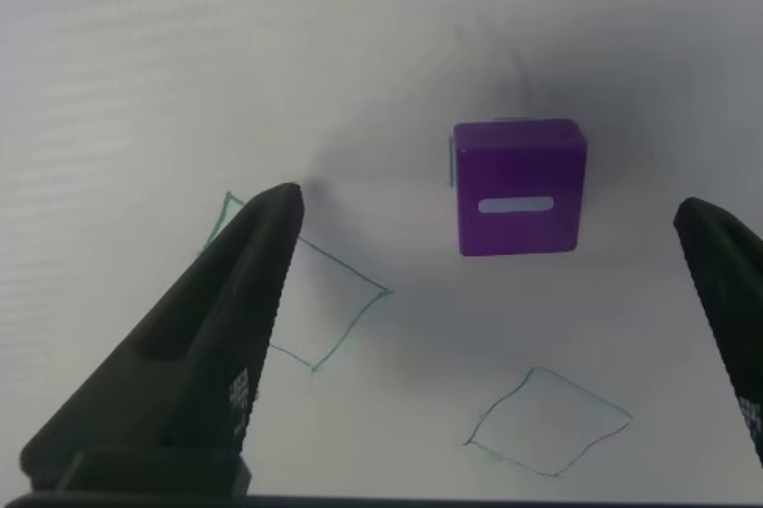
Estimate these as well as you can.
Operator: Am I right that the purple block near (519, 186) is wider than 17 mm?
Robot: yes
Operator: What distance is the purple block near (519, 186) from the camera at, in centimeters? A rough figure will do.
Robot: It's roughly 12 cm from the lens.
